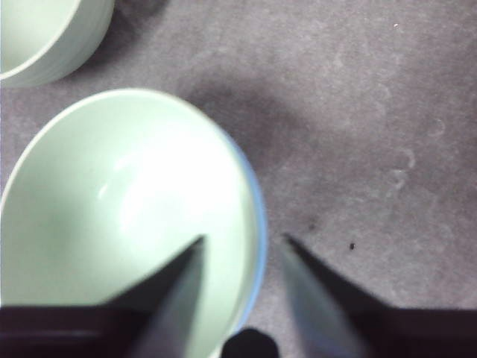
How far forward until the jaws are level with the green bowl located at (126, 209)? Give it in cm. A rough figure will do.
8
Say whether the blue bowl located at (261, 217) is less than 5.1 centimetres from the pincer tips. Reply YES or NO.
YES
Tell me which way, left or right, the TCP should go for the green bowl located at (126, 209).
left
